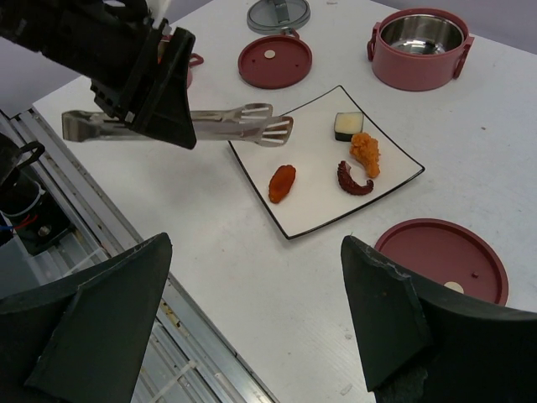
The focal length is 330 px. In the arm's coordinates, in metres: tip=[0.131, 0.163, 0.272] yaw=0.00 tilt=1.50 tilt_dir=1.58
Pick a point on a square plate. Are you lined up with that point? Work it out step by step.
Square plate: pixel (319, 201)
Going straight down, the gripper lands at: (293, 356)
Error right in the picture ≈ 0.044 m
Error up in the picture ≈ 0.193 m
Picture right, in the arm's axes = (cos(yaw), sin(yaw)) = (cos(0.00), sin(0.00)) = (1.000, 0.000)
Picture up, in the arm's axes = (-sin(yaw), cos(yaw)) = (0.000, 1.000)
Move = error right * picture right + error up * picture up = 0.044 * (1.000, 0.000) + 0.193 * (0.000, 1.000) = (0.044, 0.193) m
Target = tip + move = (0.131, 0.163) + (0.044, 0.193) = (0.175, 0.356) m
Length of the move = sqrt(0.044^2 + 0.193^2) = 0.198 m
Lined up (within 0.02 m)? 0.198 >= 0.02, so no
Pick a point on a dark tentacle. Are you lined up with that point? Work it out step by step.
Dark tentacle: pixel (352, 187)
Going straight down, the gripper lands at: (293, 356)
Error right in the picture ≈ 0.090 m
Error up in the picture ≈ 0.205 m
Picture right, in the arm's axes = (cos(yaw), sin(yaw)) = (cos(0.00), sin(0.00)) = (1.000, 0.000)
Picture up, in the arm's axes = (-sin(yaw), cos(yaw)) = (0.000, 1.000)
Move = error right * picture right + error up * picture up = 0.090 * (1.000, 0.000) + 0.205 * (0.000, 1.000) = (0.090, 0.205) m
Target = tip + move = (0.131, 0.163) + (0.090, 0.205) = (0.221, 0.368) m
Length of the move = sqrt(0.090^2 + 0.205^2) = 0.224 m
Lined up (within 0.02 m)? 0.224 >= 0.02, so no
